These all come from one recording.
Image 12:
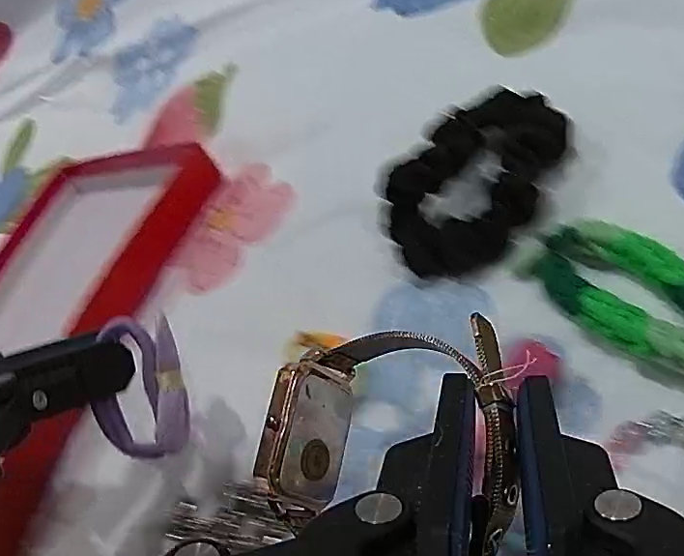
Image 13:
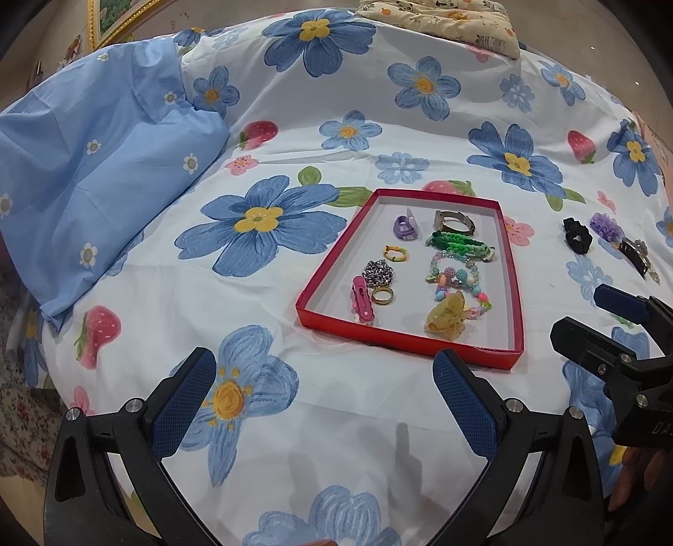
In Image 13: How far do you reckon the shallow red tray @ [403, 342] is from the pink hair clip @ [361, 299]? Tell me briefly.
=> Approximately 74 millimeters.
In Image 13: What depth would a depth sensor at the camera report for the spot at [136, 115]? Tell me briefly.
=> 482 millimeters.
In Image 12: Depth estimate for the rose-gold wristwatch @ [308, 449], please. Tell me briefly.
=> Close to 140 millimeters.
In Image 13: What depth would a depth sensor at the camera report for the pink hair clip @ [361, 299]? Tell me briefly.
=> Somewhere near 264 millimeters.
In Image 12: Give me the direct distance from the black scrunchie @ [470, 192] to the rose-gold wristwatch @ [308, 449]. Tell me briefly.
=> About 119 millimeters.
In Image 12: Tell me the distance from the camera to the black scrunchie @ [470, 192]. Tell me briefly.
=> Looks like 216 millimeters.
